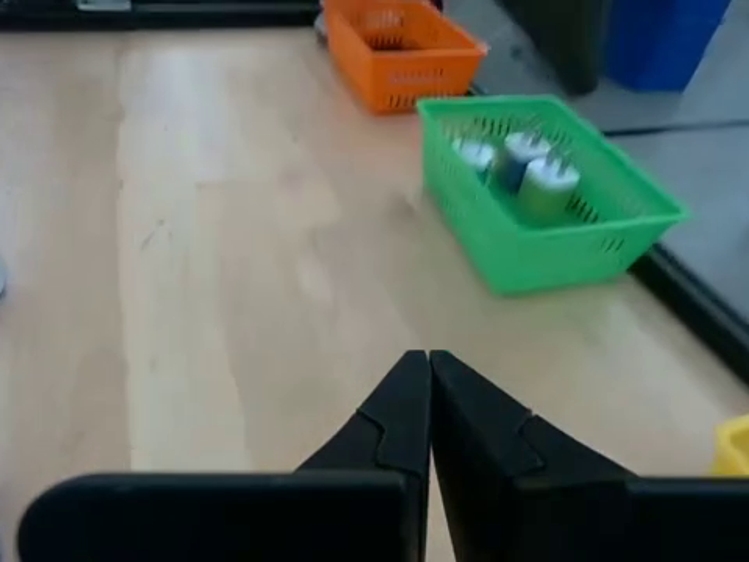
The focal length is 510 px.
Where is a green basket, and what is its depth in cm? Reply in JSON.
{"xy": [528, 258], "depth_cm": 26.9}
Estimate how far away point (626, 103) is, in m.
2.66
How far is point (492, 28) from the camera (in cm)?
300.9
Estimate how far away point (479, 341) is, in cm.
27.2
